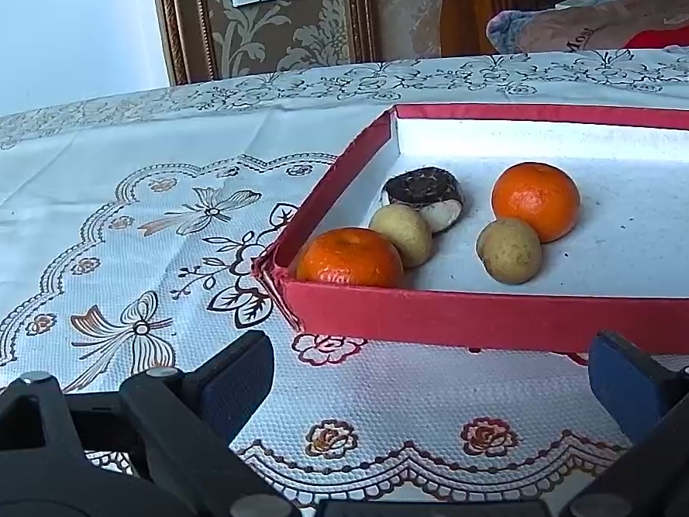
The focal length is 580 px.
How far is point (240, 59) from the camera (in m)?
0.92
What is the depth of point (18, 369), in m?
0.21
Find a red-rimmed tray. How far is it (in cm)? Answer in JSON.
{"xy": [663, 263], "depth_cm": 26.0}
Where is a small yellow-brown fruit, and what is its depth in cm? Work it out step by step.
Position in the image: (508, 245)
Edges: (493, 221), (528, 279)
Span in the image = sqrt((528 - 493)**2 + (279 - 221)**2) = 68 px
Physical span ~ 2.9 cm
Distance from the camera = focal length * physical span / span in the image = 580 * 2.9 / 68 = 24.7 cm
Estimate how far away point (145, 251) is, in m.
0.30
